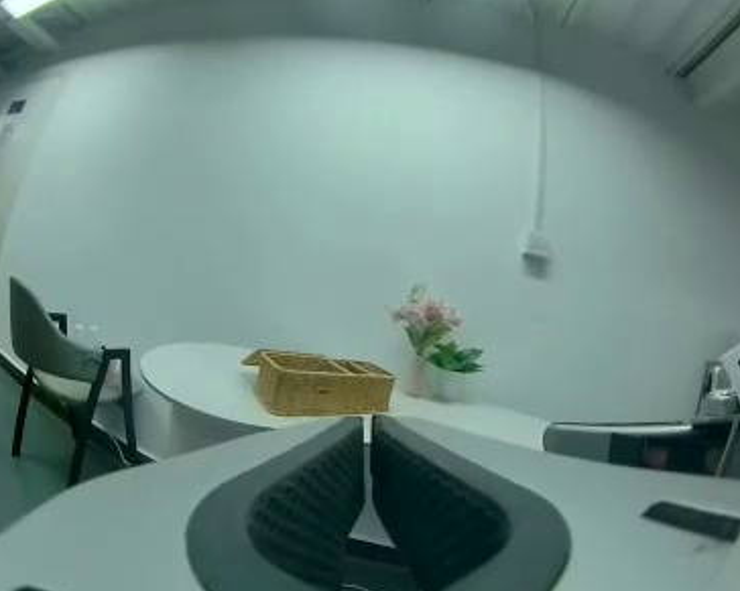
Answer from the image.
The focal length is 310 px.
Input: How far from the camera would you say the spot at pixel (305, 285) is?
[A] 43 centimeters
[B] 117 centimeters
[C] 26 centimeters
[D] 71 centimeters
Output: B
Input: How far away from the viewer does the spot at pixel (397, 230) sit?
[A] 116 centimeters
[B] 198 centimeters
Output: A
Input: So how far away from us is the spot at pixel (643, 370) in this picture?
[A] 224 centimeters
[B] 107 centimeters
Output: B
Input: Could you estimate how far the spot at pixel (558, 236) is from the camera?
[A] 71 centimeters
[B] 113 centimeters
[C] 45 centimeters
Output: B
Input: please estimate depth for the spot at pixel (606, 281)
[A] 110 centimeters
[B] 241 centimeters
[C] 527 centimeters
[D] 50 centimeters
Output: A
